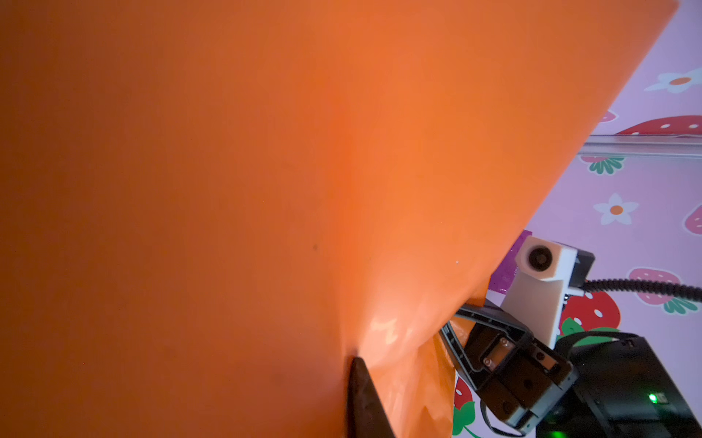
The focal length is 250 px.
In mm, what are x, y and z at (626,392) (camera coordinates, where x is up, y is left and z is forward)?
(-112, -211, 180)

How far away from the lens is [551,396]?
0.542ft

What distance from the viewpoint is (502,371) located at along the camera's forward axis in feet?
0.58

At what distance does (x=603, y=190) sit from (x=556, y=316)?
21.36 inches

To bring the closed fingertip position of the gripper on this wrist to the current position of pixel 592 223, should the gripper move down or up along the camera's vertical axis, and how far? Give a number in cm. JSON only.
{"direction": "up", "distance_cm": 6.2}

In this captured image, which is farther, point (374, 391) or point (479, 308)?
point (479, 308)

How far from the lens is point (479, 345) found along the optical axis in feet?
0.60

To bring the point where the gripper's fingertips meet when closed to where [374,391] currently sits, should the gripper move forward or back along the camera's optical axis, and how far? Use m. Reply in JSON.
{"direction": "back", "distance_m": 0.020}

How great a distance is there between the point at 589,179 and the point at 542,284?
538mm

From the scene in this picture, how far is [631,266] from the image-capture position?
49.1cm

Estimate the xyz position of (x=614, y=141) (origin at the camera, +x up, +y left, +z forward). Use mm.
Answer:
(168, -557, 497)

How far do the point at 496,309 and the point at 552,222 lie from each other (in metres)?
0.53

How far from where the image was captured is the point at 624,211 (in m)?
0.50

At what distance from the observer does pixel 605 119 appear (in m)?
0.45

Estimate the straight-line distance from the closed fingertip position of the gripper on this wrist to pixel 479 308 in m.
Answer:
0.14

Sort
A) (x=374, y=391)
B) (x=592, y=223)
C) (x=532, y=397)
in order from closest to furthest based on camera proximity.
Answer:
(x=374, y=391) → (x=532, y=397) → (x=592, y=223)

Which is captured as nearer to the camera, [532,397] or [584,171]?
[532,397]

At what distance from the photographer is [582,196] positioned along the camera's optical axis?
1.766 ft

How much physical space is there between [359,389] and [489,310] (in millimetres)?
157

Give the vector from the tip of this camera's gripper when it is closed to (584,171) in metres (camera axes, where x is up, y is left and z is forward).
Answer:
(0.170, -0.539, 0.444)

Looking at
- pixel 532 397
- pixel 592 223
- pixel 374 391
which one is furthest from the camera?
pixel 592 223

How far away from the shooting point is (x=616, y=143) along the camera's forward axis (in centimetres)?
49.9

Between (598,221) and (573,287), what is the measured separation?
506 millimetres

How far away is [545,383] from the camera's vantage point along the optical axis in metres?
0.17

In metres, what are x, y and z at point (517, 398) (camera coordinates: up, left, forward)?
(-0.111, -0.124, 0.171)

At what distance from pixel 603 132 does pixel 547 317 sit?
0.55m

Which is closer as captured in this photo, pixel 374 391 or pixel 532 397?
pixel 374 391
